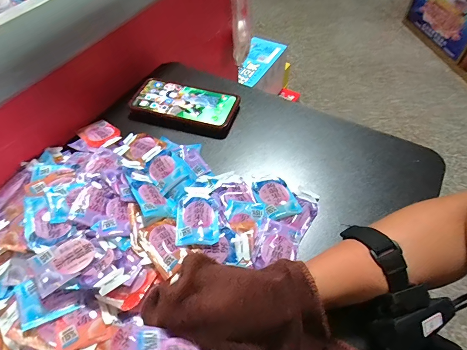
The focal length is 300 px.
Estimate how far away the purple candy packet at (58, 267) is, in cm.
30.9
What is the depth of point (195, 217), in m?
0.35
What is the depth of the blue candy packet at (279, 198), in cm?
39.5
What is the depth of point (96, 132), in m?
0.46
